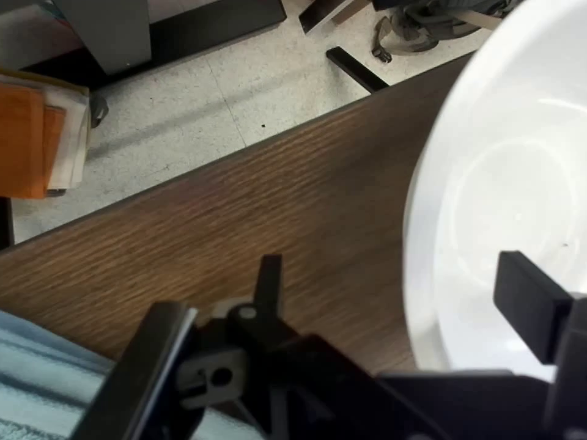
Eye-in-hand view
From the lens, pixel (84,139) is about 753 mm away.
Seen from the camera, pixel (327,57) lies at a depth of 889 mm.
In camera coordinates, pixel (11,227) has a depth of 720 mm.
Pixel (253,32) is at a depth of 820 mm.
